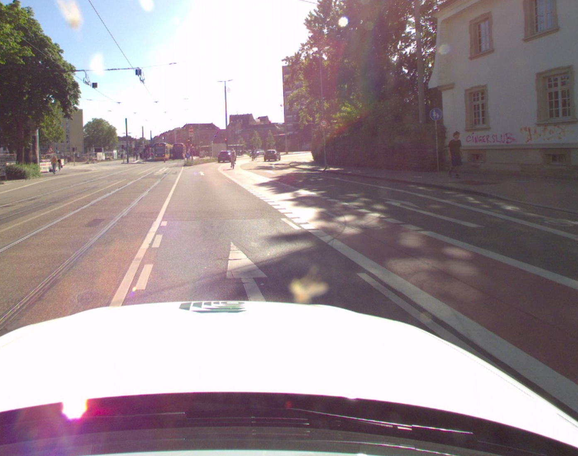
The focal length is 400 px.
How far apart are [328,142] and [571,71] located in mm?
21795

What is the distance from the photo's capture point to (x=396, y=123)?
84.7ft

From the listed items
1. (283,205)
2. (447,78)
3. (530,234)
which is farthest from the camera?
(447,78)

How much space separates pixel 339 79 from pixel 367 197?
22.7 meters

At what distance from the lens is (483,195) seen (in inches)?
545

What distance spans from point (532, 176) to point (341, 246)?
44.8 ft

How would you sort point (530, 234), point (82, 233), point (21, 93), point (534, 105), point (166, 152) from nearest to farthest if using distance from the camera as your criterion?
point (82, 233), point (530, 234), point (534, 105), point (21, 93), point (166, 152)

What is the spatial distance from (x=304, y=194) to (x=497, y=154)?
9.68 m

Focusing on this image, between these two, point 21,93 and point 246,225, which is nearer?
point 246,225

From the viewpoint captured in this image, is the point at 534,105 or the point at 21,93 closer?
the point at 534,105

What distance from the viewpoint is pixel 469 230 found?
26.7 ft

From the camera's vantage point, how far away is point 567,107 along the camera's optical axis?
52.0ft

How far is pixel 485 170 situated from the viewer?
19.7 metres

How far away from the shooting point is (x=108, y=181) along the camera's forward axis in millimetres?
22460

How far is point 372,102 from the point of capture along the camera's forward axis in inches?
1262

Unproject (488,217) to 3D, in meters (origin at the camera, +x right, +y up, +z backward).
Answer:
(4.09, 0.33, -9.69)

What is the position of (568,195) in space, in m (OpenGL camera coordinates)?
(7.31, 1.04, -12.67)

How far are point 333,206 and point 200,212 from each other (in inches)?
139

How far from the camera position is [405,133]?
77.9ft

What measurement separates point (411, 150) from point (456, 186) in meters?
8.35

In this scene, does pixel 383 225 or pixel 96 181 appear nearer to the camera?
pixel 383 225

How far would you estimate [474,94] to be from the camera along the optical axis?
19.9 metres

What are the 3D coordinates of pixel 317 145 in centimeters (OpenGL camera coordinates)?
(262, 816, -4063)
